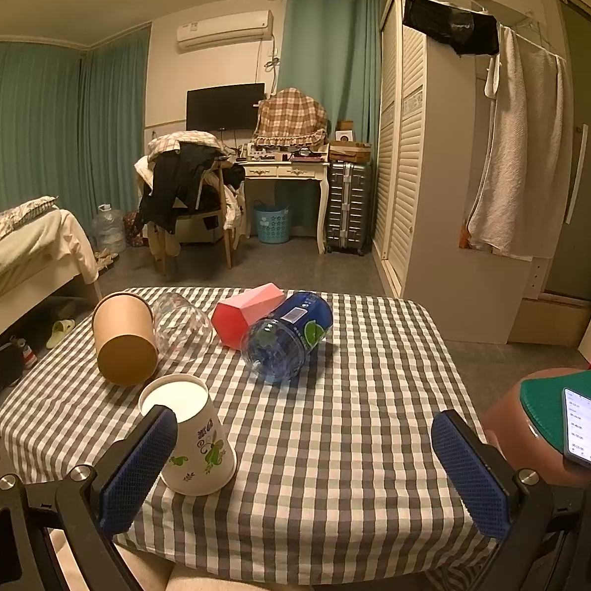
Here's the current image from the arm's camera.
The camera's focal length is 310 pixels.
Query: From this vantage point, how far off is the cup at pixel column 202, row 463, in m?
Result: 0.196 m
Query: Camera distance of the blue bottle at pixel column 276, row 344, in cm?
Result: 31.4 cm
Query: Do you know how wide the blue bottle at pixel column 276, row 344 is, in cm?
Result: 5.9 cm
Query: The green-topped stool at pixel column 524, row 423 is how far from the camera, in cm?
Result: 34.1 cm
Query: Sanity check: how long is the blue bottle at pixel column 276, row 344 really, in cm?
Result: 11.8 cm
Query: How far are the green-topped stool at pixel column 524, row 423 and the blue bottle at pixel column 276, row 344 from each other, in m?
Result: 0.369 m
